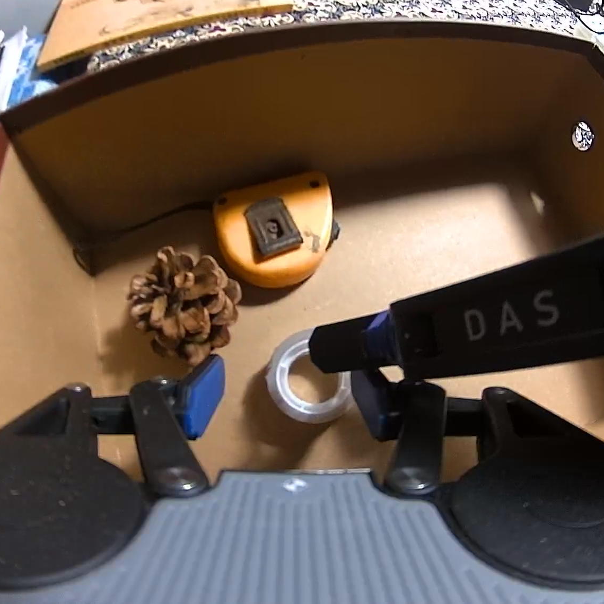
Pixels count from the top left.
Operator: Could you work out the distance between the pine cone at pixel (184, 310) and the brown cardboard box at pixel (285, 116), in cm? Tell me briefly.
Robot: roughly 9.8 cm
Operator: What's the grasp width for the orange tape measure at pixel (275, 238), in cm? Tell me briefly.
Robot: Somewhere near 5.9 cm.
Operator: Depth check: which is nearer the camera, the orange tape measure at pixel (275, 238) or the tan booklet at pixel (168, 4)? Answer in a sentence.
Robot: The orange tape measure is closer to the camera.
